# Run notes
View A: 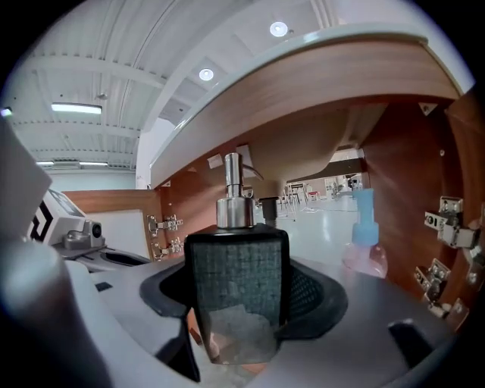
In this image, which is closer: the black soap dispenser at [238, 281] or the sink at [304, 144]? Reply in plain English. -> Of the two, the black soap dispenser at [238, 281] and the sink at [304, 144], the one nearest the camera is the black soap dispenser.
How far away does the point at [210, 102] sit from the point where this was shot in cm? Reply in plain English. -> From the viewpoint of this photo, the point at [210, 102] is 11.8 cm away.
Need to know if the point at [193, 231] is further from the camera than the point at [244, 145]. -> Yes.
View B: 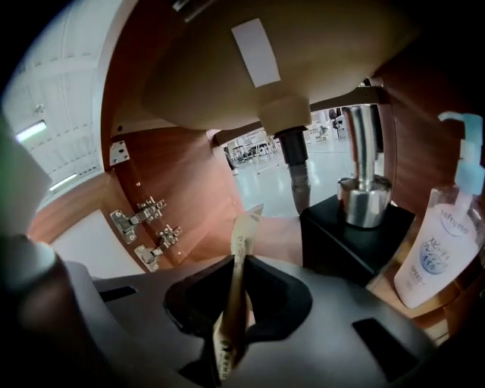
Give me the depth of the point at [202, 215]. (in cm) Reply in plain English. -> The point at [202, 215] is at a depth of 32.9 cm.
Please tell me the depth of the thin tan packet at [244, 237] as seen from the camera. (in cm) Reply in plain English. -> As far as I can tell, the thin tan packet at [244, 237] is 11.7 cm from the camera.
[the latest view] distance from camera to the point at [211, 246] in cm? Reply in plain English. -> As far as I can tell, the point at [211, 246] is 27.8 cm from the camera.
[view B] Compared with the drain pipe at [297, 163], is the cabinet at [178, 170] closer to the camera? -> No.
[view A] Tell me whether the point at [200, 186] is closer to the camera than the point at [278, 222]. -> Yes.
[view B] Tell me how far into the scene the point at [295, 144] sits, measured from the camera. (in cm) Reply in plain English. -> The camera depth at the point at [295, 144] is 14.9 cm.
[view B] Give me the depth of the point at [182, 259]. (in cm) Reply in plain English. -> Looking through the camera, the point at [182, 259] is about 25.5 cm away.
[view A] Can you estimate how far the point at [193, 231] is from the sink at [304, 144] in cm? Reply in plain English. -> The sink at [304, 144] and the point at [193, 231] are 40.7 cm apart.
